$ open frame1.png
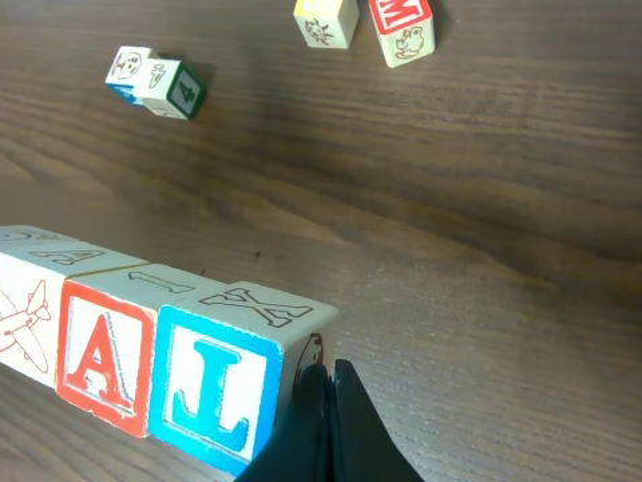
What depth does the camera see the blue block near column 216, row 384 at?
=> The camera is 0.086 m from the blue block near column 216, row 384.
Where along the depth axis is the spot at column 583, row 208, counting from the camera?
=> It's about 0.215 m away.
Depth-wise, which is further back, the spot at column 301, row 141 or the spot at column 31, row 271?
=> The more distant is the spot at column 301, row 141.
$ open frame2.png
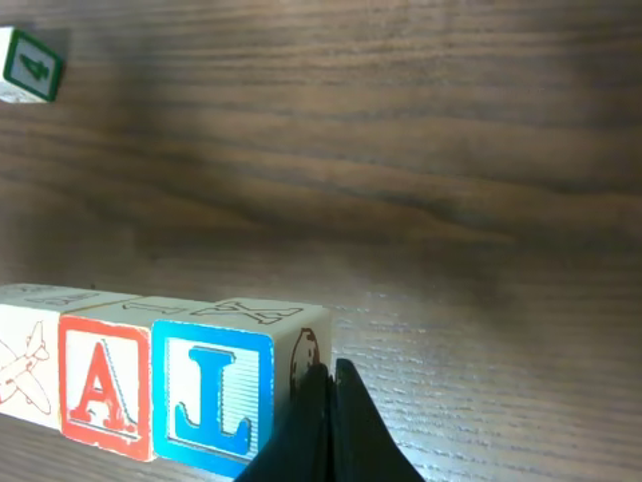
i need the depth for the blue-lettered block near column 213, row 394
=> Roughly 0.085 m from the viewpoint.
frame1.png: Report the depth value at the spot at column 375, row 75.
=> 0.272 m from the camera.
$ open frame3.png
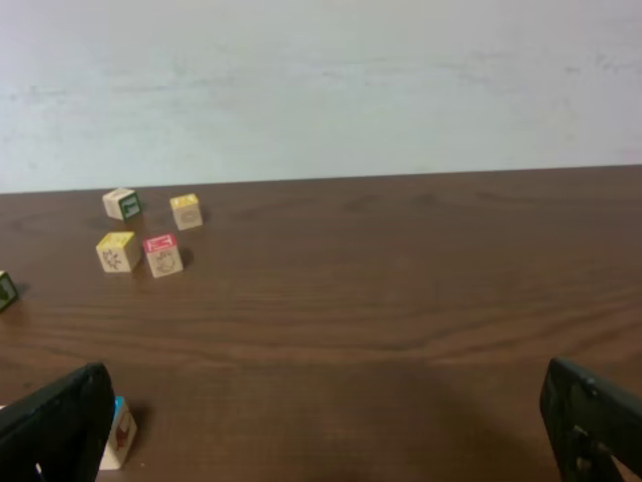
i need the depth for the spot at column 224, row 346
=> Somewhere near 0.346 m.
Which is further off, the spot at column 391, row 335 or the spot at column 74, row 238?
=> The spot at column 74, row 238, it's more distant.
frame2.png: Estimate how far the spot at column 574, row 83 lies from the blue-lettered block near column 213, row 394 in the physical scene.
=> About 0.175 m.
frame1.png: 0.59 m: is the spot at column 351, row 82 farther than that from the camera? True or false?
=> false
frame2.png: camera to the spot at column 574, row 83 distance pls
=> 0.170 m from the camera.
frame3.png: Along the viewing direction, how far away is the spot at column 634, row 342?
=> About 0.319 m from the camera.
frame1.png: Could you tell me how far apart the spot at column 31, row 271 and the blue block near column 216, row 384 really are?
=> I'd say 0.057 m.
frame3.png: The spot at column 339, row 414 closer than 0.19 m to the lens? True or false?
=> false
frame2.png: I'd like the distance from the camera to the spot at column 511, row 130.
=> I'd say 0.174 m.
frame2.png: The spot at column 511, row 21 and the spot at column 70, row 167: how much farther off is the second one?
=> Close to 0.052 m.
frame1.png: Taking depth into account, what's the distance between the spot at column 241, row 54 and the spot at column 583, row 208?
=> Straight line: 0.241 m.
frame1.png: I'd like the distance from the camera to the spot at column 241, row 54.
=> 0.310 m from the camera.
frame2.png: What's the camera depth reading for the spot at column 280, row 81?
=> I'd say 0.206 m.
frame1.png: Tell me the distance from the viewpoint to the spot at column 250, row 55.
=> About 0.307 m.
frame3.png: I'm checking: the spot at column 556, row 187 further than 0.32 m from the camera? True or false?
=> true
